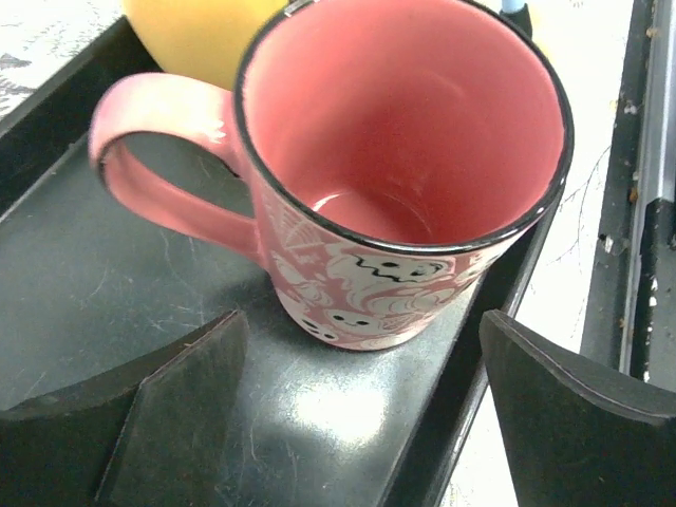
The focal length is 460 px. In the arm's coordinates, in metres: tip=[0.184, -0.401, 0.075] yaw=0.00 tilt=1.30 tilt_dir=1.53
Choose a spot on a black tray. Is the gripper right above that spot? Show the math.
Black tray: pixel (67, 287)
Spot straight below the gripper: (366, 315)
Gap right in the picture ≈ -0.125 m
Gap up in the picture ≈ 0.025 m
Picture right, in the arm's axes = (cos(yaw), sin(yaw)) = (cos(0.00), sin(0.00)) = (1.000, 0.000)
Picture up, in the arm's axes = (-sin(yaw), cos(yaw)) = (0.000, 1.000)
Move = gap right × picture right + gap up × picture up = -0.125 × (1.000, 0.000) + 0.025 × (0.000, 1.000) = (-0.125, 0.025) m
New position = tip + move = (0.184, -0.401) + (-0.125, 0.025) = (0.059, -0.376) m
Distance to move = √((-0.125)² + 0.025²) = 0.127 m
Lined up (within 0.02 m)? 0.127 ≥ 0.02, so no
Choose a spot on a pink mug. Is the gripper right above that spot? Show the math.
Pink mug: pixel (388, 127)
Spot straight below the gripper: (366, 315)
Gap right in the picture ≈ 0.007 m
Gap up in the picture ≈ 0.069 m
Picture right, in the arm's axes = (cos(yaw), sin(yaw)) = (cos(0.00), sin(0.00)) = (1.000, 0.000)
Picture up, in the arm's axes = (-sin(yaw), cos(yaw)) = (0.000, 1.000)
Move = gap right × picture right + gap up × picture up = 0.007 × (1.000, 0.000) + 0.069 × (0.000, 1.000) = (0.007, 0.069) m
New position = tip + move = (0.184, -0.401) + (0.007, 0.069) = (0.191, -0.332) m
Distance to move = √(0.007² + 0.069²) = 0.069 m
Lined up (within 0.02 m)? 0.069 ≥ 0.02, so no
